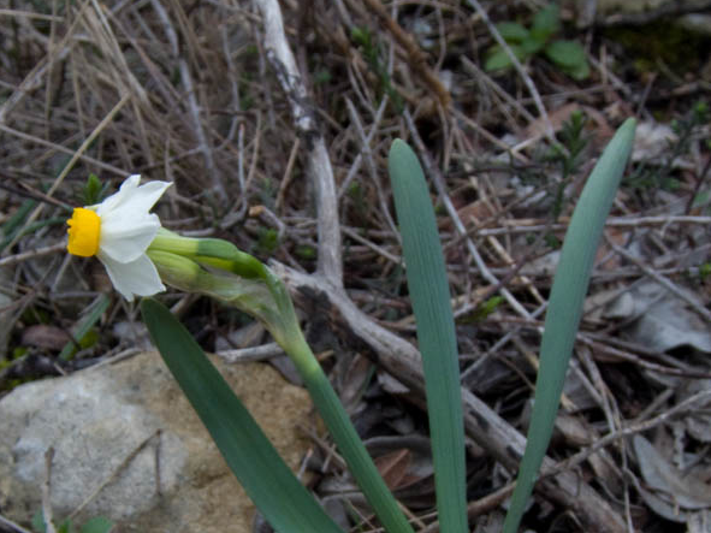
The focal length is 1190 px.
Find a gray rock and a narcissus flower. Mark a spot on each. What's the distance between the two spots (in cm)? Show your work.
Gray rock: at (135, 459), depth ≈ 39.7 cm
Narcissus flower: at (122, 235), depth ≈ 27.9 cm
Gap in the image plane ≈ 6.2 cm
Depth gap = 39.7 - 27.9 = 11.8 cm
Distance = sqrt(gap in the image plane^2 + depth gap^2) = sqrt(6.2^2 + 11.8^2) = 13.3 cm
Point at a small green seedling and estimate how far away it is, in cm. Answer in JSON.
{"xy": [539, 45], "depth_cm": 51.6}
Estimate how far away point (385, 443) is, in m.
0.40
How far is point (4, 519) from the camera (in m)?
0.40
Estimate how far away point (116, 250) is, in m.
0.28
